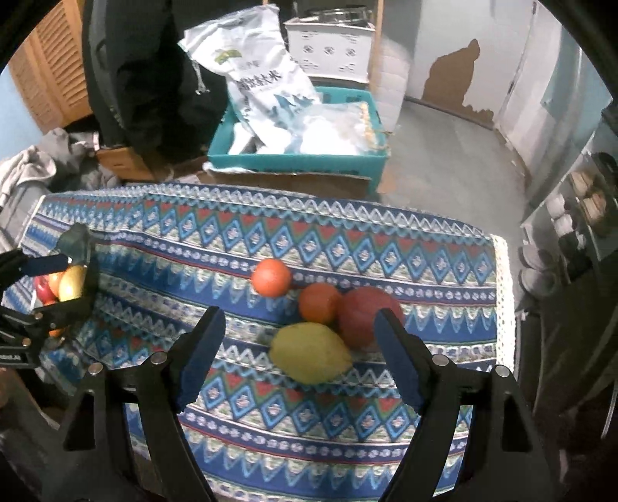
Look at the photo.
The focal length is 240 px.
**How far does the zigzag-woven counter cloth at (240, 239) lie from the point of view of this shot?
(A) 31.7 cm (B) 48.1 cm**
A

**Please report the distance between the lens and the smooth yellow-green pear at (311, 353).
(A) 20.6 cm (B) 7.1 cm (C) 12.1 cm**
A

**From this vantage point, how far off is the point at (321, 189)?
(A) 70.4 cm (B) 103.1 cm (C) 48.1 cm**
C

**How far is the point at (322, 153) from me, looking through this camera?
(A) 42.8 cm (B) 90.2 cm**
A

